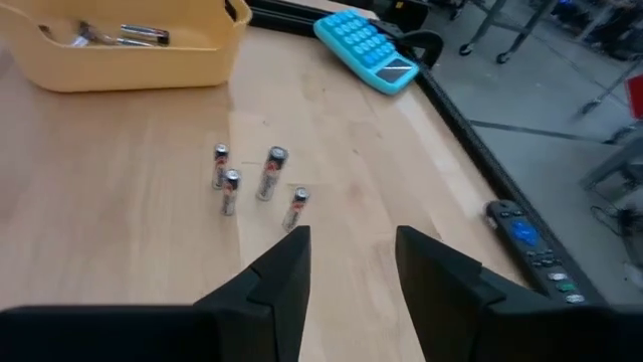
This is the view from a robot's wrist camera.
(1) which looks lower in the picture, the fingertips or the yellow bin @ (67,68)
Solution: The fingertips
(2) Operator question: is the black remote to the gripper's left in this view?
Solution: No
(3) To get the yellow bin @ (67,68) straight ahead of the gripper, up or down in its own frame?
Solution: Up
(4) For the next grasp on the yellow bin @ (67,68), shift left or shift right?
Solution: Left
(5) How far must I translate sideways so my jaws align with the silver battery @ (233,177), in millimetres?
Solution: Left by 72 mm
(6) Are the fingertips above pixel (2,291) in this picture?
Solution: Yes
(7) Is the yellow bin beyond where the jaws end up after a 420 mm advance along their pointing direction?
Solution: No
